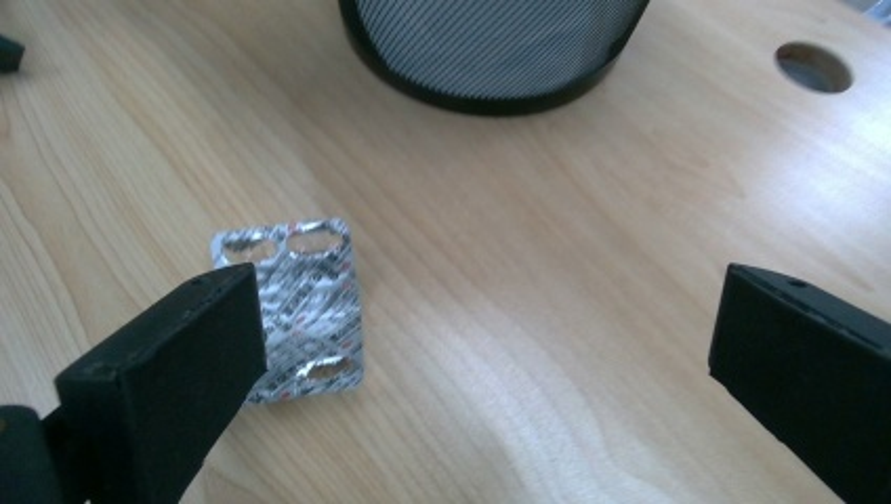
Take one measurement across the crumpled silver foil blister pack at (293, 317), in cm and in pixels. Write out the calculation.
Physical span ≈ 7.1 cm
Opposite edges: (278, 224), (306, 394)
Span in pixels = √((306 − 278)² + (394 − 224)²) = 172 px
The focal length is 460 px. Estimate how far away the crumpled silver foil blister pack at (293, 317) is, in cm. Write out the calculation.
Depth = focal length × physical span / span in pixels = 460 × 7.1 / 172 = 19.0 cm
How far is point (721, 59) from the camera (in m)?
0.30
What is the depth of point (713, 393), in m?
0.20
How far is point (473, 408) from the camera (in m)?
0.19
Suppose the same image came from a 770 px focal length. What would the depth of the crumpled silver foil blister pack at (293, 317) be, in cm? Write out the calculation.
Depth = focal length × physical span / span in pixels = 770 × 7.1 / 172 = 31.8 cm
